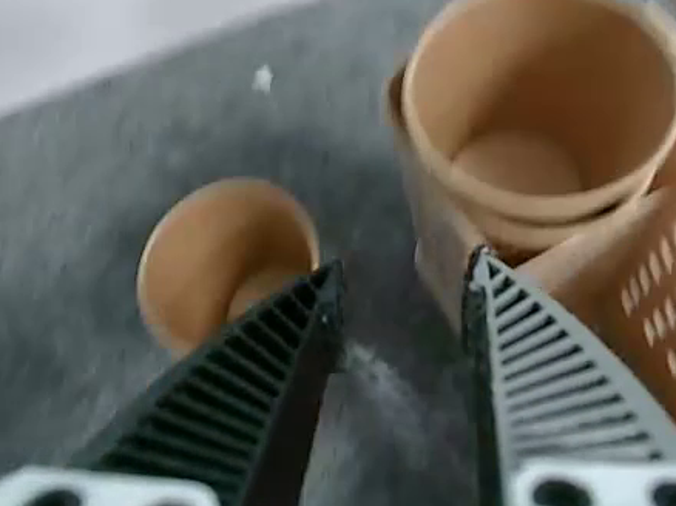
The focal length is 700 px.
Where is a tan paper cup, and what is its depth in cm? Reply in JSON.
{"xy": [236, 238], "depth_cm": 32.0}
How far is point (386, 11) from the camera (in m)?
0.427
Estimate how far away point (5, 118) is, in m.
0.422
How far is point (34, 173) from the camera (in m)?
0.402
